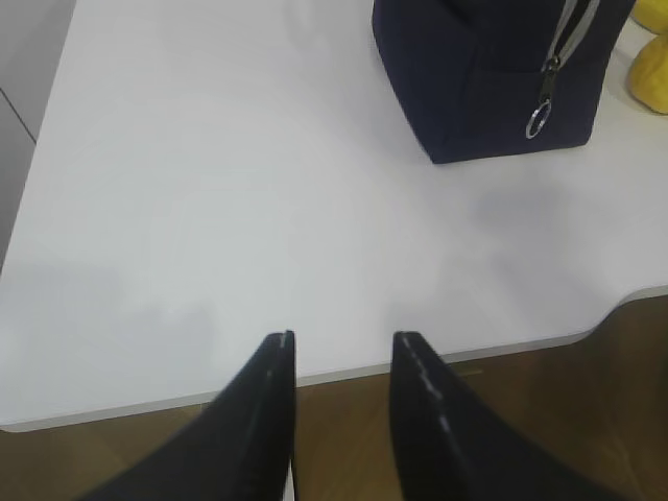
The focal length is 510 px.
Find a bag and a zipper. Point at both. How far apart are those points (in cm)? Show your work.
Bag: at (495, 77), depth ≈ 37.4 cm
Zipper: at (557, 57), depth ≈ 36.7 cm
Offset across the image ≈ 4.4 cm
Depth offset = 37.4 - 36.7 = 0.7 cm
Straight-line distance = √(offset across the image² + depth offset²) = √(4.4² + 0.7²) = 4.5 cm
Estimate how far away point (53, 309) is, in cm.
37.8
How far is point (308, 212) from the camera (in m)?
0.43
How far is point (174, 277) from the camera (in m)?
0.39
